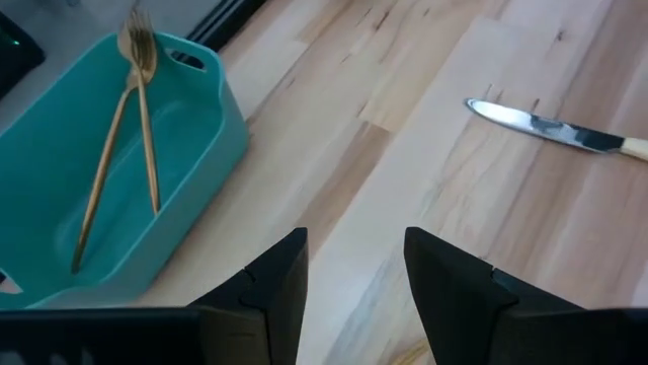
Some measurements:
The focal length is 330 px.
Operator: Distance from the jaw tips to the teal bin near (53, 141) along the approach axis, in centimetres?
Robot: around 16.5 centimetres
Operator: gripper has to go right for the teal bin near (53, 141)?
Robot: no
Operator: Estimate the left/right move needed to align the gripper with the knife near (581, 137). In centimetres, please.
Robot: right 17.0 centimetres
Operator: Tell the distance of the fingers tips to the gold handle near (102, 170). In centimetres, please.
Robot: around 24.5 centimetres
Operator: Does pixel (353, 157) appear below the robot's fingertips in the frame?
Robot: no
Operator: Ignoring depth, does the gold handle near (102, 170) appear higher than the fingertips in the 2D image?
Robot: yes
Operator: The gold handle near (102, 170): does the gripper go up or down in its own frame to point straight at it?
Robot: down
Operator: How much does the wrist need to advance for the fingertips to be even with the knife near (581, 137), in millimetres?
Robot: around 133 millimetres
